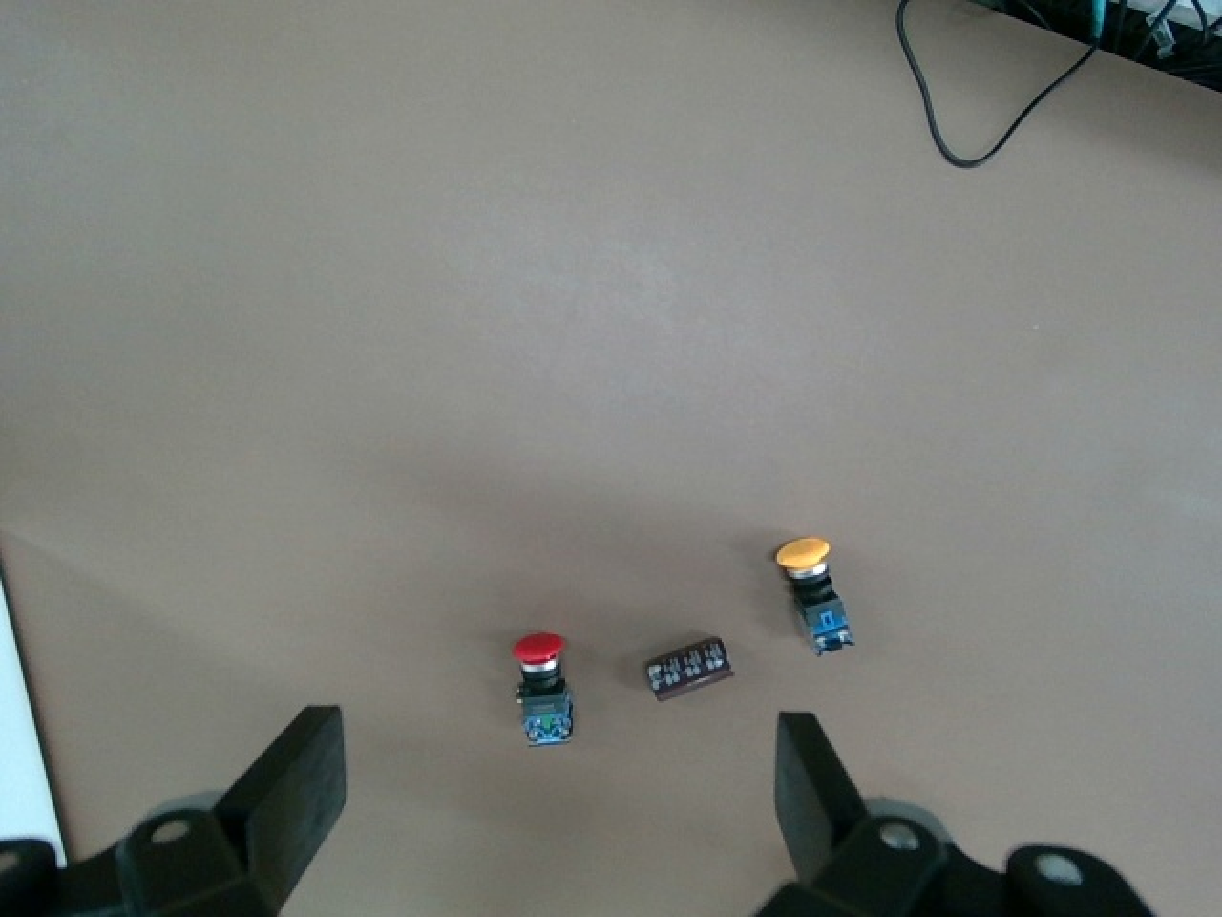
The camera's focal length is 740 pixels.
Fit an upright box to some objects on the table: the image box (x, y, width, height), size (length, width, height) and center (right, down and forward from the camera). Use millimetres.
1. black rectangular module: [645, 638, 88, 63]; [62, 30, 22]; [58, 158, 560] mm

